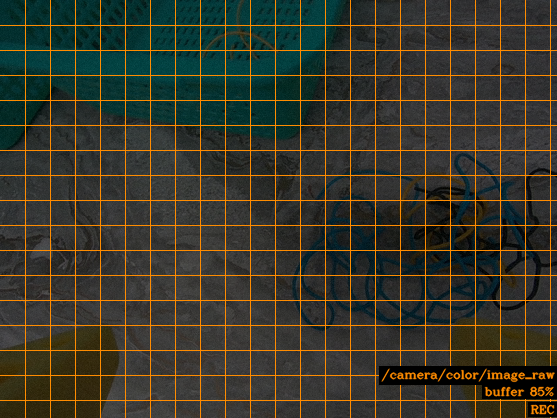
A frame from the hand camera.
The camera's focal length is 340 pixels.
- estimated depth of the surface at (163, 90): 20.7 centimeters.
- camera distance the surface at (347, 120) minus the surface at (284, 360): 5.9 centimeters.
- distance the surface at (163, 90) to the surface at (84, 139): 14.6 centimeters.
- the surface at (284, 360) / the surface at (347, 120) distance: 17.3 centimeters.
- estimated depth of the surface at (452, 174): 22.1 centimeters.
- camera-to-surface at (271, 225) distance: 23.4 centimeters.
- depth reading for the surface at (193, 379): 20.3 centimeters.
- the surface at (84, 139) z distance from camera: 30.7 centimeters.
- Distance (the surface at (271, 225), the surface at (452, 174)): 12.5 centimeters.
